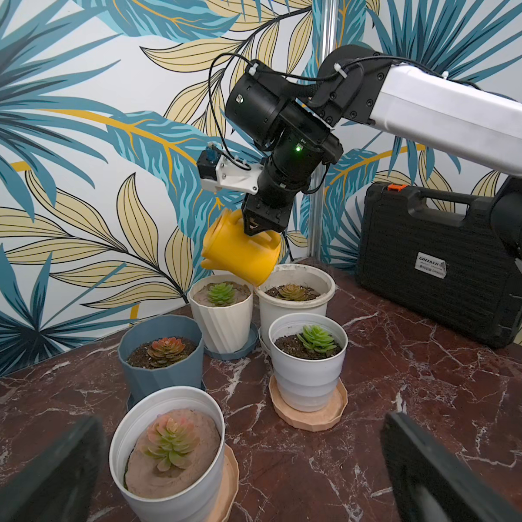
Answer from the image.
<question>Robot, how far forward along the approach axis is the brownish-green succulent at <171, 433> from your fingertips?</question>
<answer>6.2 inches.</answer>
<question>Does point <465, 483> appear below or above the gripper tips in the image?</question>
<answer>Below.</answer>
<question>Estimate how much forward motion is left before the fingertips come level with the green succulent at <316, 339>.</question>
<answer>12.6 inches.</answer>
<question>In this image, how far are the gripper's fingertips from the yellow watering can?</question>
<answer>16.2 inches.</answer>
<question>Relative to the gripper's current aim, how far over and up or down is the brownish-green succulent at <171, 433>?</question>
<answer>Left by 3.3 inches, then down by 9.3 inches.</answer>
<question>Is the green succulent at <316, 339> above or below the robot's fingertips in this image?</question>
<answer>Above.</answer>
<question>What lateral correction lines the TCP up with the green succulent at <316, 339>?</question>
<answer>Right by 4.9 inches.</answer>
